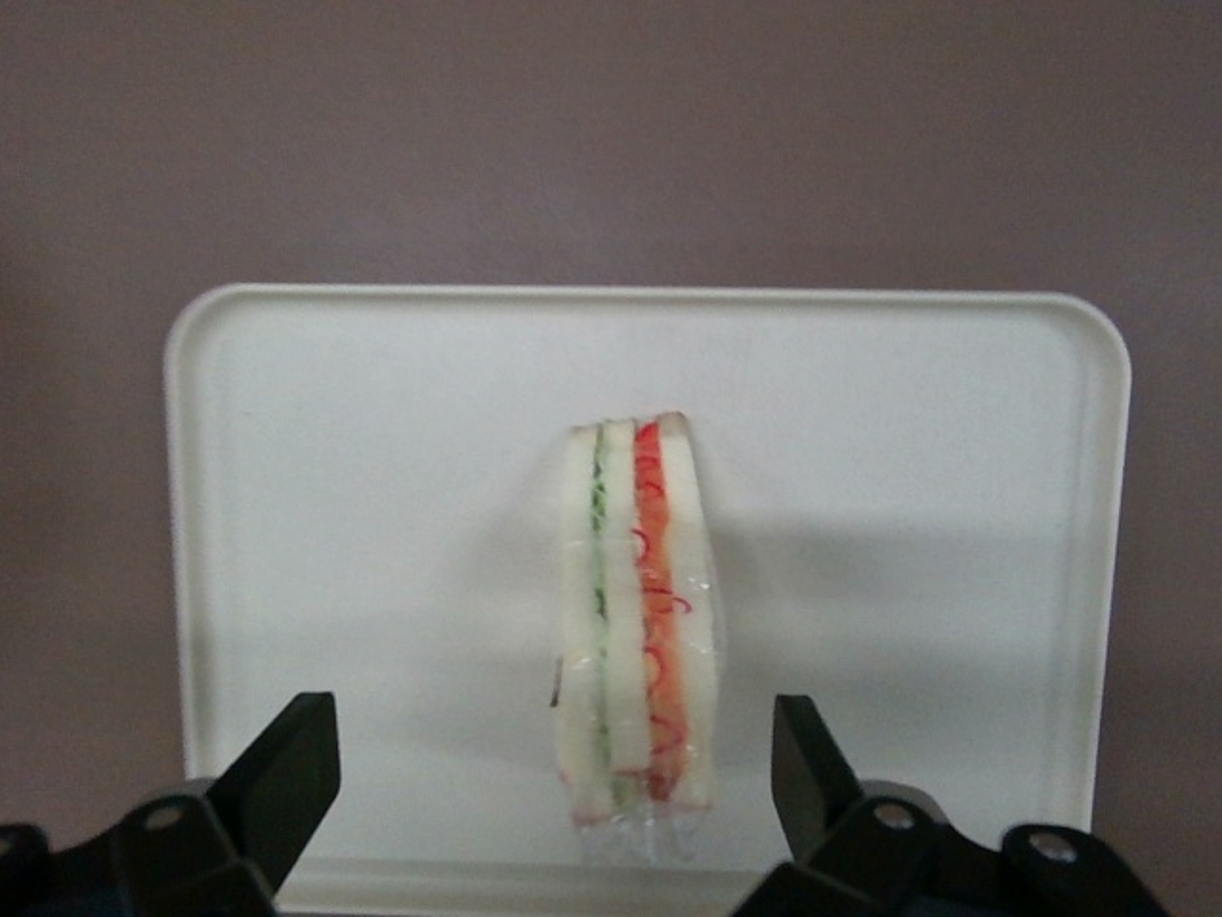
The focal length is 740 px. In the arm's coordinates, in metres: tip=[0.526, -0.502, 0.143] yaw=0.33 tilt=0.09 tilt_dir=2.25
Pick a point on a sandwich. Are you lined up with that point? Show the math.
Sandwich: at (640, 619)
Where the gripper would land: (585, 611)
Offset right in the image ≈ 0.017 m
Offset up in the image ≈ -0.002 m
Image right, in the arm's axes = (cos(yaw), sin(yaw)) = (cos(0.33), sin(0.33)) = (0.946, 0.324)
Image up, in the arm's axes = (-sin(yaw), cos(yaw)) = (-0.324, 0.946)
Move = offset right · image right + offset up · image up = 0.017 · (0.946, 0.324) + (-0.002) · (-0.324, 0.946) = (0.017, 0.004) m
Goal = tip + move = (0.526, -0.502) + (0.017, 0.004) = (0.543, -0.498) m
Length of the move = √(0.017² + 0.004²) = 0.017 m
Lined up (within 0.02 m)? 0.017 < 0.02, so yes
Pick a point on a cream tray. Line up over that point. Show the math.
Cream tray: at (346, 480)
Where the gripper would land: (585, 611)
Offset right in the image ≈ -0.102 m
Offset up in the image ≈ 0.038 m
Image right, in the arm's axes = (cos(yaw), sin(yaw)) = (cos(0.33), sin(0.33)) = (0.946, 0.324)
Image up, in the arm's axes = (-sin(yaw), cos(yaw)) = (-0.324, 0.946)
Move = offset right · image right + offset up · image up = -0.102 · (0.946, 0.324) + 0.038 · (-0.324, 0.946) = (-0.109, 0.003) m
Goal = tip + move = (0.526, -0.502) + (-0.109, 0.003) = (0.417, -0.499) m
Length of the move = √((-0.109)² + 0.003²) = 0.109 m
Lined up to begin with (within 0.02 m)? 0.109 ≥ 0.02, so no
